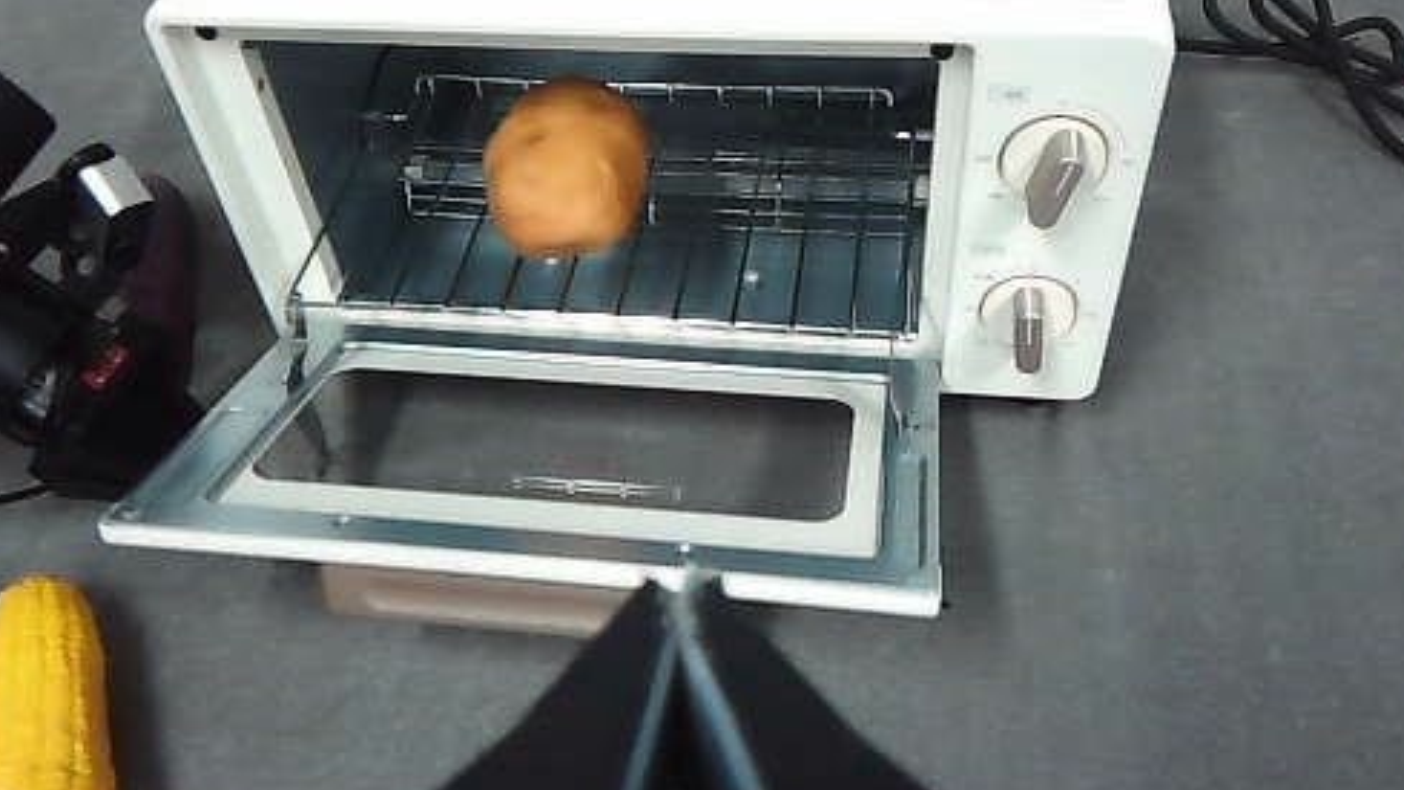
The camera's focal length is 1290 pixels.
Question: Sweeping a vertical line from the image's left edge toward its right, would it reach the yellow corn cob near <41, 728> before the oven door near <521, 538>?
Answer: yes

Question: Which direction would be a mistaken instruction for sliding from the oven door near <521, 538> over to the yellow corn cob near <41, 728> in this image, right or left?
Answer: right

